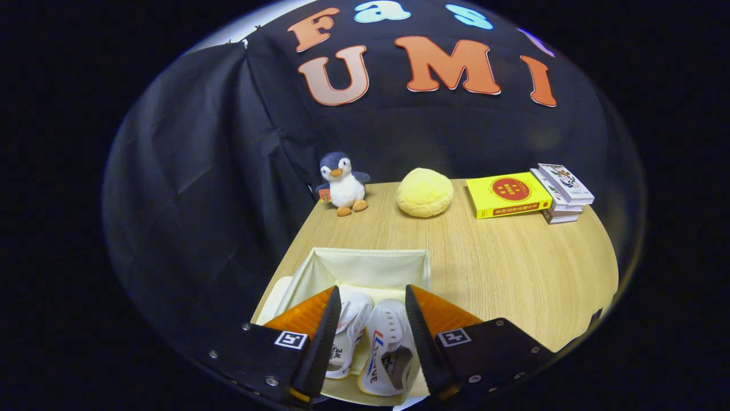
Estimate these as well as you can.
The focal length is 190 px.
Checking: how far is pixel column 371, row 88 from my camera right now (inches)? About 22 inches.
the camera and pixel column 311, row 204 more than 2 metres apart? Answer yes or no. No
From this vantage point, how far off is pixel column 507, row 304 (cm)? Looks like 27 centimetres.
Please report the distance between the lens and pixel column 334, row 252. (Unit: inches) It's 11 inches away.
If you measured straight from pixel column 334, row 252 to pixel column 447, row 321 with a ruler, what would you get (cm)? Approximately 23 centimetres.
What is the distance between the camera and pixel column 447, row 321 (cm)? Close to 8 centimetres.
